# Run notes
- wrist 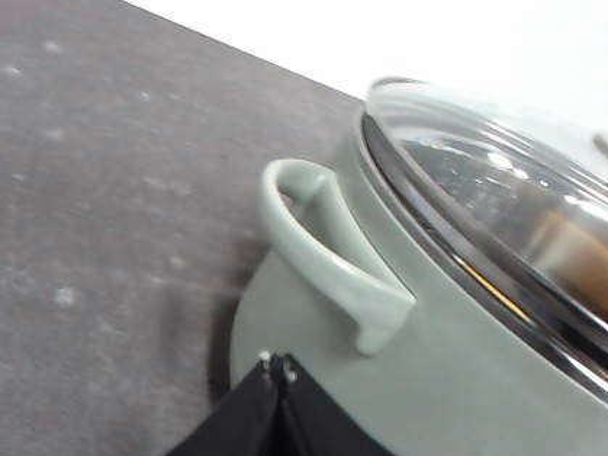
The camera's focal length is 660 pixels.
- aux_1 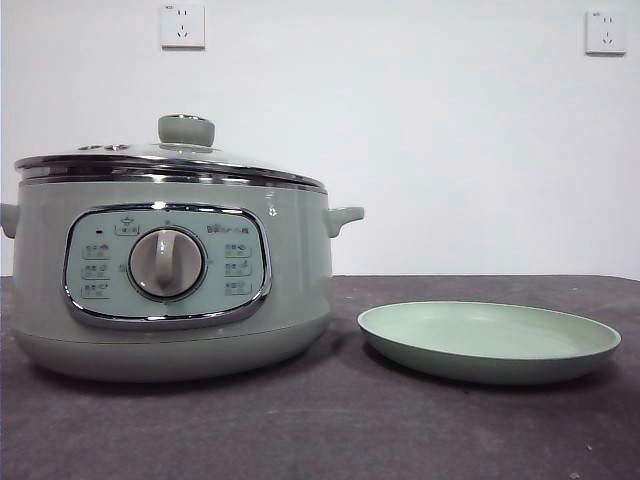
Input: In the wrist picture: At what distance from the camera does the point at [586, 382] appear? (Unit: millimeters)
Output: 168mm
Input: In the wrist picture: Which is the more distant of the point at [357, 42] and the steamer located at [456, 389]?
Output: the point at [357, 42]
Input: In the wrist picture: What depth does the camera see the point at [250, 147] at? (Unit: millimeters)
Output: 546mm
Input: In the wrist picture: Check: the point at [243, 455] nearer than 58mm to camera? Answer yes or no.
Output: no
